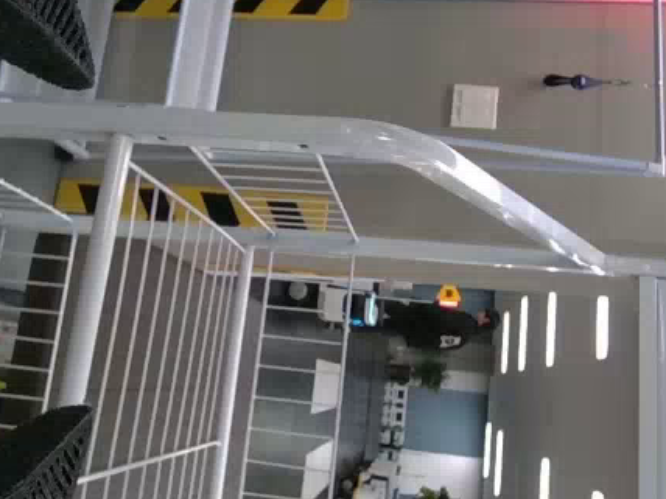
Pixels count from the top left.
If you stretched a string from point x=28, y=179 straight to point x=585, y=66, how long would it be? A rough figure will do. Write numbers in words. Five feet.
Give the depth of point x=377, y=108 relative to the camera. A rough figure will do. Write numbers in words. Five feet.
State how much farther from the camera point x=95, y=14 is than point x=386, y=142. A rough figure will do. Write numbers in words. Five feet.
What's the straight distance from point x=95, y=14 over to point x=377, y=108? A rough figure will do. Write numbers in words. Three feet.
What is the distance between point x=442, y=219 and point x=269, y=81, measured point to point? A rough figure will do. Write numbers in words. Two feet.
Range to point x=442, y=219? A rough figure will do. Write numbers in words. Five feet.
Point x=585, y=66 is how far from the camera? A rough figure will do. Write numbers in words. Five feet.
